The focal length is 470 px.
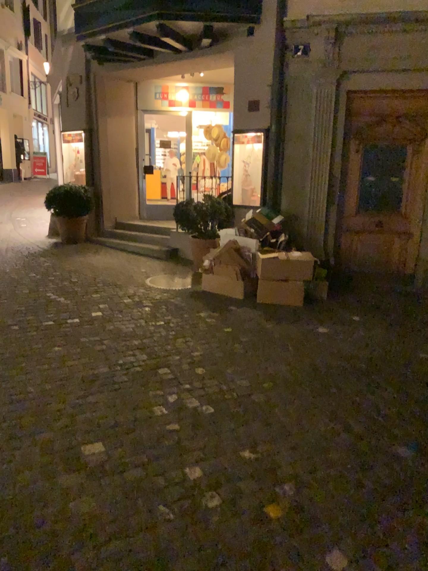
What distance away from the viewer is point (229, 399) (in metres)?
3.03

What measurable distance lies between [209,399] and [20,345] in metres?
1.65

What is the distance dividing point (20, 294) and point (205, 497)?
358 centimetres

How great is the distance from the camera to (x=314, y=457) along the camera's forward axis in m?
2.45

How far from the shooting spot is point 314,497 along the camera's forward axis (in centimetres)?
212

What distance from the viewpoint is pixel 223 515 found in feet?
6.47

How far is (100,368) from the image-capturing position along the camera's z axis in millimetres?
3379

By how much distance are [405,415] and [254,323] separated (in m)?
1.85

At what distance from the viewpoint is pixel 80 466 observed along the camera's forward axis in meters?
2.26

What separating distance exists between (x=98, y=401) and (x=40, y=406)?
1.10 feet

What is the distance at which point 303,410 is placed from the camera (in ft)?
9.68

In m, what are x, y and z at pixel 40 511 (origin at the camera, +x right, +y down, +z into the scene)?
(-0.72, 0.96, 1.96)

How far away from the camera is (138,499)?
2.05 m

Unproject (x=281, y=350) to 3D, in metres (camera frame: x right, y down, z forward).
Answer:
(0.56, 0.59, 3.93)

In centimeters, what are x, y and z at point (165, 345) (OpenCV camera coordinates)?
(-39, 54, 387)

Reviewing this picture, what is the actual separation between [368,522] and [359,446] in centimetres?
64

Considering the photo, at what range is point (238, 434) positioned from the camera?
8.56 ft

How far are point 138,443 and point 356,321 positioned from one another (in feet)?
9.50
